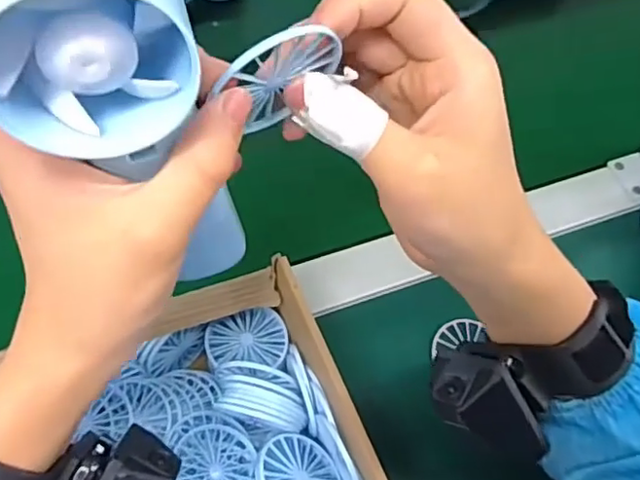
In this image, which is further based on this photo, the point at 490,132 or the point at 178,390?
the point at 178,390

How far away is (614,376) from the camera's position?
0.885ft

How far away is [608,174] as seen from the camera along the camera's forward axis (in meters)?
0.52

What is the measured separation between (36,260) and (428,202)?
133 mm

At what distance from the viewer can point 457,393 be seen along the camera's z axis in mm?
261

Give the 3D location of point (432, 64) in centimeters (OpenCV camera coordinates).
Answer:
(3.8, -6.0, 21.2)

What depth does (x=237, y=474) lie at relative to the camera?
333 mm

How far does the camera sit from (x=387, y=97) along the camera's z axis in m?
0.24

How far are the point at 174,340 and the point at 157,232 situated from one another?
195 mm

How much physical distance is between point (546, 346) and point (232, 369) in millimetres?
171

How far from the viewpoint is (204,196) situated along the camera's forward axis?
0.18m

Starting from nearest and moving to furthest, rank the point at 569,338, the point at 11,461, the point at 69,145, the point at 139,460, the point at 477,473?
the point at 69,145
the point at 11,461
the point at 139,460
the point at 569,338
the point at 477,473

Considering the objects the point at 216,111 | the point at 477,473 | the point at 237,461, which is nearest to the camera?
the point at 216,111

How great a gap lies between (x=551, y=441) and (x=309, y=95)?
0.672 ft

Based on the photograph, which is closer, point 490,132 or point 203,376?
point 490,132

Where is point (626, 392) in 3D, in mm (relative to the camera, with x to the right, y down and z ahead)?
(132, 66, 273)

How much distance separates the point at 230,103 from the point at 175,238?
0.146ft

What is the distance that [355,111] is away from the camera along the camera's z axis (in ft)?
0.69

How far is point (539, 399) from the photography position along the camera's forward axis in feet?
0.91

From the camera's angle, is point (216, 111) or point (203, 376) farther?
point (203, 376)

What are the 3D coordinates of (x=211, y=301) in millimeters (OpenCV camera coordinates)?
(-66, 37, 362)

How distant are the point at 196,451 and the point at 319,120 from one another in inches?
8.29

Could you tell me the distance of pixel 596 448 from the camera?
0.912 feet
